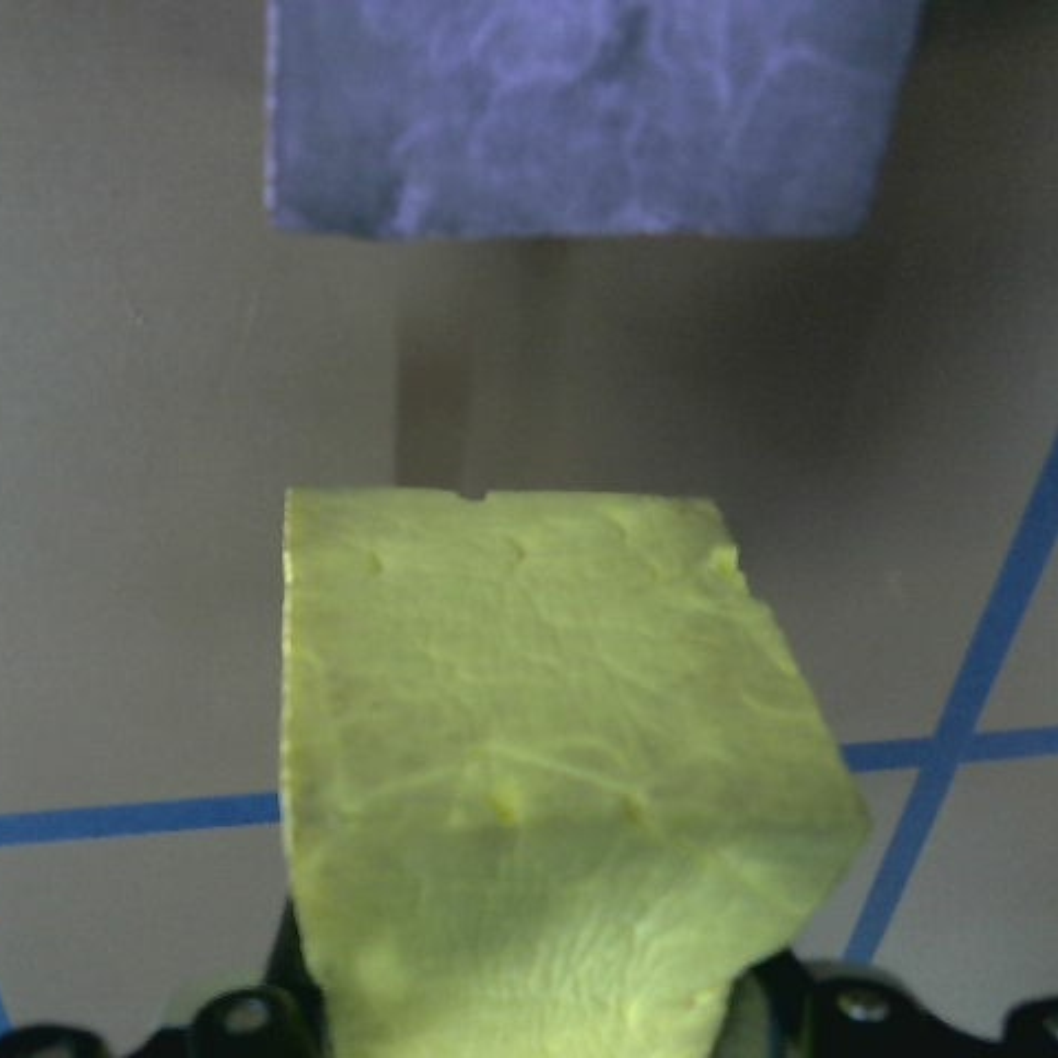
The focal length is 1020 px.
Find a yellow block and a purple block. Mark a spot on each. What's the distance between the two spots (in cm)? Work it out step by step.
Yellow block: at (569, 792), depth ~ 10.6 cm
Purple block: at (433, 120), depth ~ 9.5 cm
Gap in the image plane ~ 6.7 cm
Depth gap = 10.6 - 9.5 = 1.1 cm
Total distance = sqrt(gap in the image plane**2 + depth gap**2) = sqrt(6.7**2 + 1.1**2) = 6.8 cm
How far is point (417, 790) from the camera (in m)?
0.105
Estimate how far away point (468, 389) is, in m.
0.178
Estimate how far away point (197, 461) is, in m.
0.180
